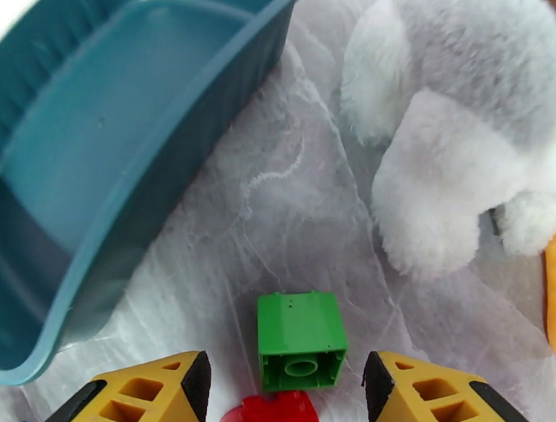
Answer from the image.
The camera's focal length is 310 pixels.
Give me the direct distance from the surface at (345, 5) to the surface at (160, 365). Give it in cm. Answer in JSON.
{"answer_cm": 24.0}
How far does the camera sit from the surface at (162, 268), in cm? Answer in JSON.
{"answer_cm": 13.1}
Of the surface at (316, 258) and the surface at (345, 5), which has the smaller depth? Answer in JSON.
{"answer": "surface at (316, 258)"}
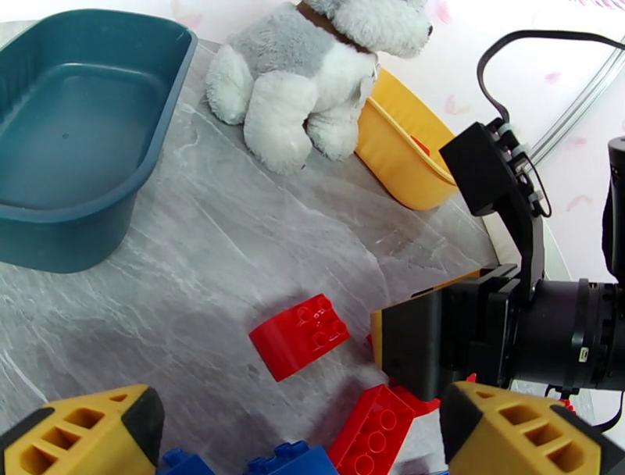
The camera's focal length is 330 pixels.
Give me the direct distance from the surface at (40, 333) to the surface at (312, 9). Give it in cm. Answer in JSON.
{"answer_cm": 28.0}
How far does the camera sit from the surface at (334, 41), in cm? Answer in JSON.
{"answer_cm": 21.1}
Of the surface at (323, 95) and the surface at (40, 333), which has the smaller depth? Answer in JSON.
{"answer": "surface at (40, 333)"}
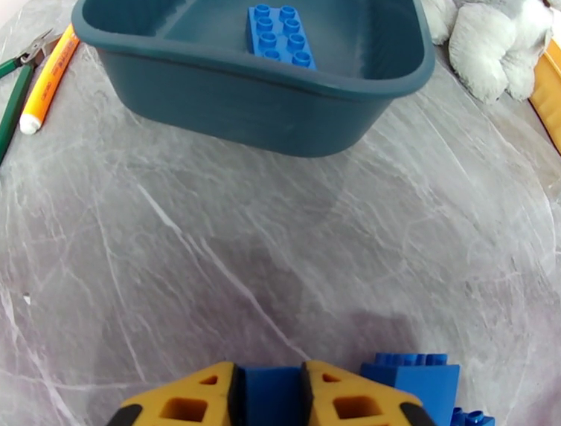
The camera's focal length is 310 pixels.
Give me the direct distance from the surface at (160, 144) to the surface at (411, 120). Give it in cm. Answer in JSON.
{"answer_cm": 14.7}
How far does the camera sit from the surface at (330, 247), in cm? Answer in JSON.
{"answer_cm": 13.8}
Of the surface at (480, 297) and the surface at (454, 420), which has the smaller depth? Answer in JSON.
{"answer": "surface at (454, 420)"}
